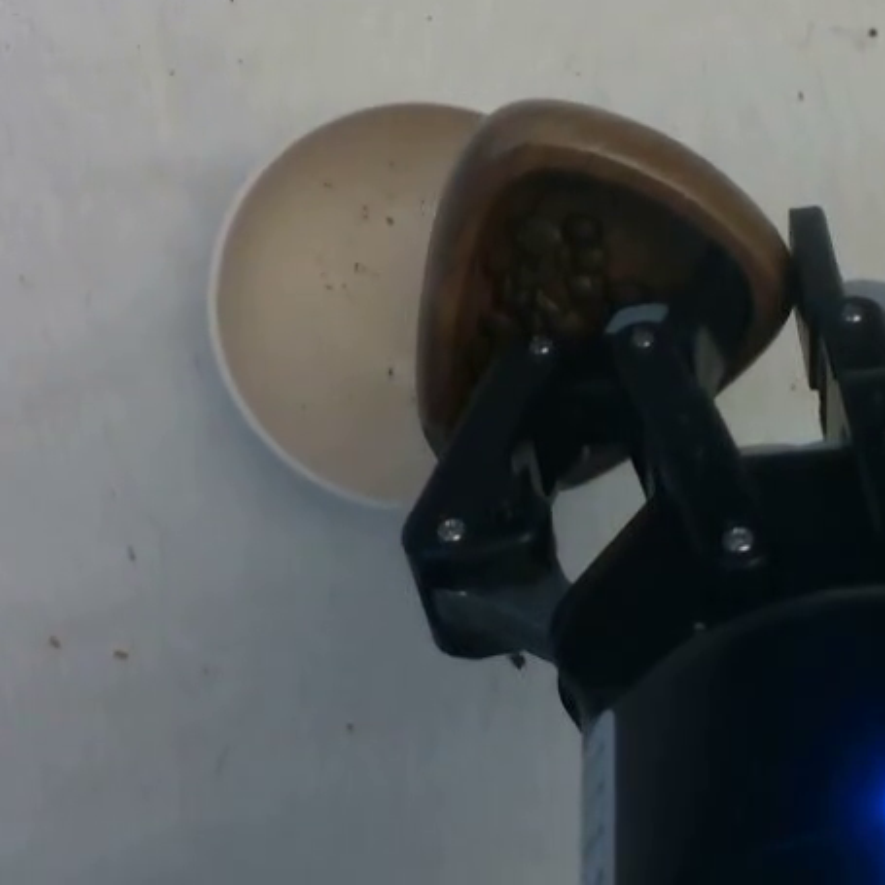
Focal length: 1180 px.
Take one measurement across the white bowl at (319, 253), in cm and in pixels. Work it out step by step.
True size ≈ 10.4 cm
Edges: (307, 478), (356, 113)
Size in the image = sqrt((356 - 307)^2 + (478 - 113)^2) = 368 px
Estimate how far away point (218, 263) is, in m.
0.326
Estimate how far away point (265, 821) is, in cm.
44.3
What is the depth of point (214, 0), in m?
0.358
